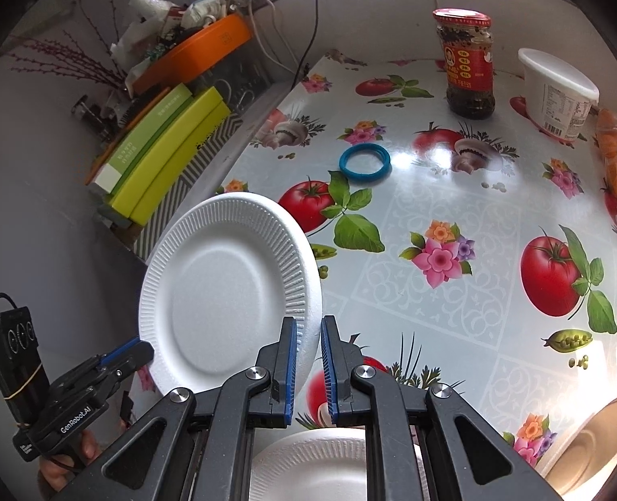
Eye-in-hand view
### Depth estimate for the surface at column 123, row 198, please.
That's 298 mm.

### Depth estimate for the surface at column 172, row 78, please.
That's 332 mm.

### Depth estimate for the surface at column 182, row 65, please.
That's 310 mm.

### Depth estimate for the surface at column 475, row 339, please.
That's 136 mm.

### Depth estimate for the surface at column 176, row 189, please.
That's 368 mm.

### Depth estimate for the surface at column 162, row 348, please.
That's 171 mm.

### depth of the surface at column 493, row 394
Somewhere near 111 mm.

